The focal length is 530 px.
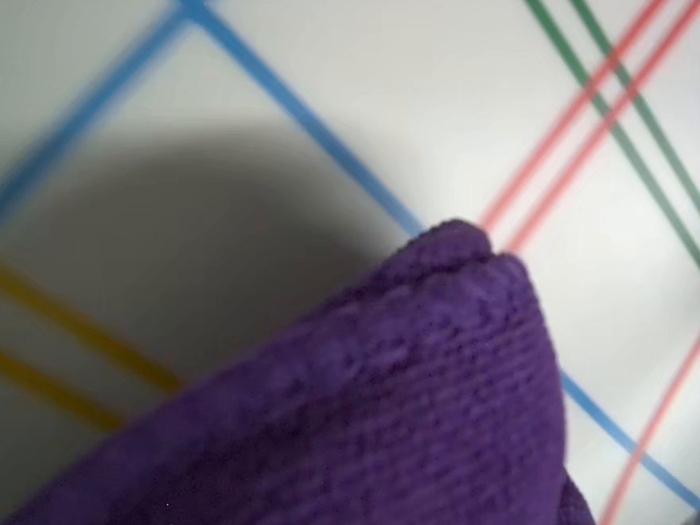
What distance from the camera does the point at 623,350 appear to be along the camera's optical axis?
0.117 m

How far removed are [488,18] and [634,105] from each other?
0.124 ft

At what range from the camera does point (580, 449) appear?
0.121 meters

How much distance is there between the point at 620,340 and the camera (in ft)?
0.379

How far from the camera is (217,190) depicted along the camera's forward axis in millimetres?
83

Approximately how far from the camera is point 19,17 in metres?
0.072

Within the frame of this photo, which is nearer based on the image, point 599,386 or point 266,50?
point 266,50

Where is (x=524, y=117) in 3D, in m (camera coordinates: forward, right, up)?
(0.097, 0.034, 0.026)

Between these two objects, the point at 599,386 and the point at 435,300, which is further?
the point at 599,386

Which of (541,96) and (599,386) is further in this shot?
(599,386)

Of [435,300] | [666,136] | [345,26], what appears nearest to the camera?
[435,300]

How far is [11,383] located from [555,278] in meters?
0.091

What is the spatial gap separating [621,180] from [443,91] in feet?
0.148

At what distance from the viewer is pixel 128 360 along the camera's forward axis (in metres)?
0.084

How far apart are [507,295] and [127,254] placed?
53 millimetres

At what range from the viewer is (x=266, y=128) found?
8.3 cm

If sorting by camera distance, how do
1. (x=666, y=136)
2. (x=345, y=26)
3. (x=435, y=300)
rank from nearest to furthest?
1. (x=435, y=300)
2. (x=345, y=26)
3. (x=666, y=136)

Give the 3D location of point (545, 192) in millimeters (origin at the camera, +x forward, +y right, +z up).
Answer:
(102, 39, 13)

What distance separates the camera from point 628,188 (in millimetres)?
106

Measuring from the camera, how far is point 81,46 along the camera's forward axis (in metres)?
0.074

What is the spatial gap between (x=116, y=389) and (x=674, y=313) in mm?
115

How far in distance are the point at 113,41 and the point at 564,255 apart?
0.085 meters

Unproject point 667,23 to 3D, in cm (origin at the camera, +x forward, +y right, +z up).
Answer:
(9.8, 6.6, 4.7)
